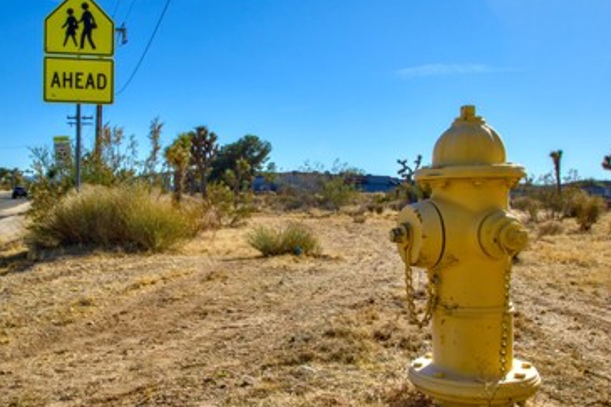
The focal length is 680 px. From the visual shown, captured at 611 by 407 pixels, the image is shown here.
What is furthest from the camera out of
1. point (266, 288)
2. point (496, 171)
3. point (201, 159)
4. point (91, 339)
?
point (201, 159)

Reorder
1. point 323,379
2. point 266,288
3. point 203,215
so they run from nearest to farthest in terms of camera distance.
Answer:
point 323,379, point 266,288, point 203,215

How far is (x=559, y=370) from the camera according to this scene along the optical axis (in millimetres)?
3691

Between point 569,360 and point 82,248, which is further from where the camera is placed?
point 82,248

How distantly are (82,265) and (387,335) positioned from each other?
4.87 m

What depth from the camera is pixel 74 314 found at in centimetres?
543

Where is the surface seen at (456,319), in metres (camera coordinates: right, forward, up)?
(0.56, 2.60, -0.43)

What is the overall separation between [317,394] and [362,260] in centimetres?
591

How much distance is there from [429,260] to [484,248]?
0.21 m

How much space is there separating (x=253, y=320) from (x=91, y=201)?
5.48 metres

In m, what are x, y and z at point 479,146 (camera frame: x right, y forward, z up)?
(0.64, 2.60, 0.21)

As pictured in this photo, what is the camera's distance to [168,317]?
5.19 m

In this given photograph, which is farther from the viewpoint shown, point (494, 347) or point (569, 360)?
point (569, 360)

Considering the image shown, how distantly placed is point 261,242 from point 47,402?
6.37m

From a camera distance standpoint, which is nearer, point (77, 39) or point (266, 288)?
point (266, 288)

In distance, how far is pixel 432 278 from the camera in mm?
2681

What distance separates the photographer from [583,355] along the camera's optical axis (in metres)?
4.09

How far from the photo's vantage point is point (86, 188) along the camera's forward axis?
34.2 ft

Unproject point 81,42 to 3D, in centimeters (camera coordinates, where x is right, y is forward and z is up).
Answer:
(-370, 1103, 265)

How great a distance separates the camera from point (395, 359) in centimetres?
382

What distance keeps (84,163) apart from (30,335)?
8.31m

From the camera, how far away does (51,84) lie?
10.9 metres

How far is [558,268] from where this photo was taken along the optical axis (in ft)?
28.6
